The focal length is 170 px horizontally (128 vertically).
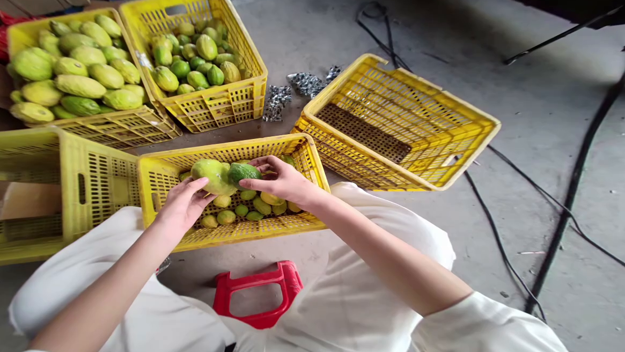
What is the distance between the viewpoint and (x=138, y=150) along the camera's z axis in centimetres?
54.4

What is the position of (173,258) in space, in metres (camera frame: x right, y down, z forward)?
(-0.543, 0.447, 0.518)

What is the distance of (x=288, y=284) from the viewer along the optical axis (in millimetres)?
514

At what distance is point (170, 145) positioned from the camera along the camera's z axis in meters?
0.582

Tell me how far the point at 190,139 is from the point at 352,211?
73.1cm

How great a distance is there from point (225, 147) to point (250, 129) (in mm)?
330

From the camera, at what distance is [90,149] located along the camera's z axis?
1.038 ft

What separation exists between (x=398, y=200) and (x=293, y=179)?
0.748 meters

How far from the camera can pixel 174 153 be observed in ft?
1.197

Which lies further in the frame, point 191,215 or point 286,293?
point 286,293

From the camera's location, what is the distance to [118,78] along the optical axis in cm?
31.5

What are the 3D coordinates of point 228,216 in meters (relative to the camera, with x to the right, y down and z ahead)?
(-0.290, 0.190, 0.533)

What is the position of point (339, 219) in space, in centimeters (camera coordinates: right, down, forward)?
(2.9, 6.9, 21.7)

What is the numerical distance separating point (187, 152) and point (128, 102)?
242mm

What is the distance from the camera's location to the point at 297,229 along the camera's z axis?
442 mm

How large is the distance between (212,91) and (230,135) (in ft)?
0.817

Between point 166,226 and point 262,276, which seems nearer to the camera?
point 166,226

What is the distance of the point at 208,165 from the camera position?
0.758 ft

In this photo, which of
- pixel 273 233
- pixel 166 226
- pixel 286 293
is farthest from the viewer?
pixel 286 293

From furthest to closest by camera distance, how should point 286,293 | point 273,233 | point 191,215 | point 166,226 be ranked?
point 286,293
point 273,233
point 191,215
point 166,226

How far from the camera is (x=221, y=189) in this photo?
238 millimetres

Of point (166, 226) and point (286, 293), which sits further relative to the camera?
point (286, 293)

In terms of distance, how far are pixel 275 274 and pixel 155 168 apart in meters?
0.614
